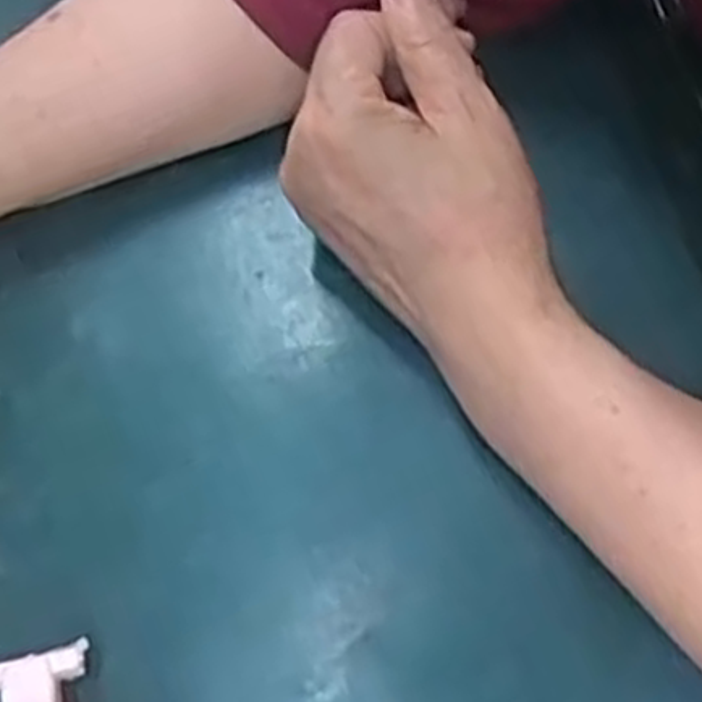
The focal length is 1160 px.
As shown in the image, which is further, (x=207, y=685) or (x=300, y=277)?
(x=300, y=277)

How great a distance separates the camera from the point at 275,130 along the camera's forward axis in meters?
0.418

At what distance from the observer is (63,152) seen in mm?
386

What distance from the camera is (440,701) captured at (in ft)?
1.208

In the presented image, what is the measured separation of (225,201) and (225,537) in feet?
0.382

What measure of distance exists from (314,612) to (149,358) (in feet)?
0.328

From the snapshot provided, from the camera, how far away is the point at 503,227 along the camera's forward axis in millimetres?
345

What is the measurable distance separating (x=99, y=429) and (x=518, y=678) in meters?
0.154

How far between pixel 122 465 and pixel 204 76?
0.431 feet

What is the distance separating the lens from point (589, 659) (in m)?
0.377

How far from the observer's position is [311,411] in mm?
399

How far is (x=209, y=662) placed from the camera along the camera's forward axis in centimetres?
37.0

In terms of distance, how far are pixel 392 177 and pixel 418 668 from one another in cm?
14.9

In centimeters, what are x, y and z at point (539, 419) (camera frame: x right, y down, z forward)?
(5.4, 1.9, 33.9)

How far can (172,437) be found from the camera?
396 mm

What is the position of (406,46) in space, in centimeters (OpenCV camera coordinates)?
(1.8, -9.6, 35.9)

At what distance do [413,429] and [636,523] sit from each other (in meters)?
0.093

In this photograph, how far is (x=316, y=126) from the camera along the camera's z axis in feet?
1.139

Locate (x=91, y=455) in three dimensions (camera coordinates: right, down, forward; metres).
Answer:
(-0.085, 0.033, 0.393)

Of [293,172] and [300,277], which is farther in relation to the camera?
[300,277]
